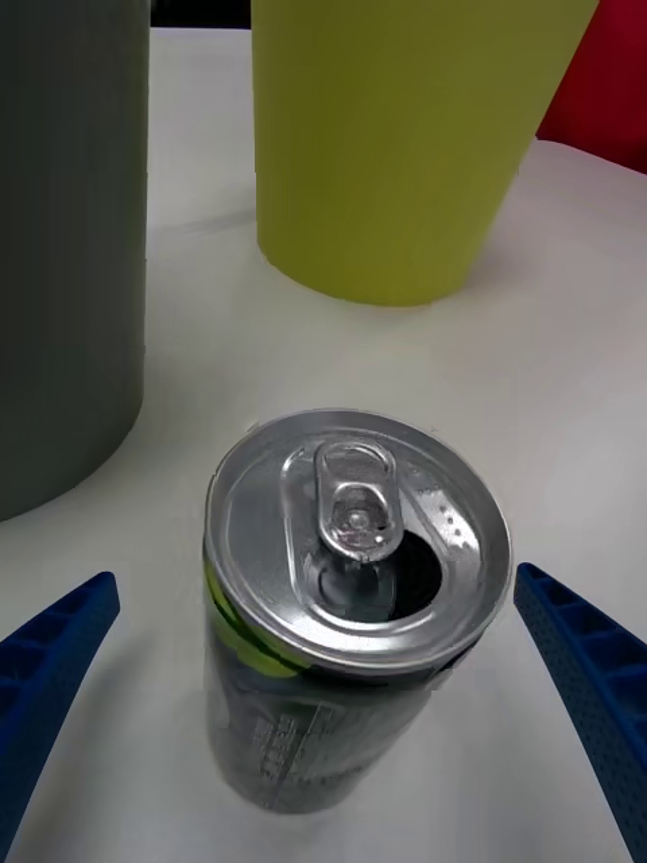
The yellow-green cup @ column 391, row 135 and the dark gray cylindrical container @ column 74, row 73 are 17.6 centimeters apart.
